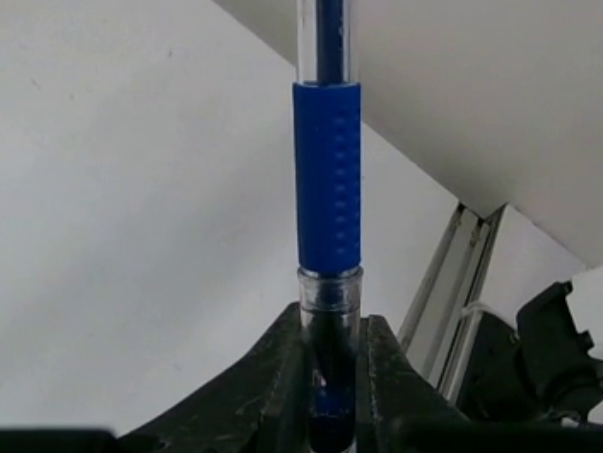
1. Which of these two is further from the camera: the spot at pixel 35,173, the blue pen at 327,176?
the spot at pixel 35,173
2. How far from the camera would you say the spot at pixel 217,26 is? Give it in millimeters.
742 mm
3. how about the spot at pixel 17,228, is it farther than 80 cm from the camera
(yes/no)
no
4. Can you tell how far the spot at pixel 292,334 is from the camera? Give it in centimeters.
12.5 cm
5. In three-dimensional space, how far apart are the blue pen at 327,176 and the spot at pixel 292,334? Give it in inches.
1.3 in
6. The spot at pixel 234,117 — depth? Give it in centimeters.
66.5 cm
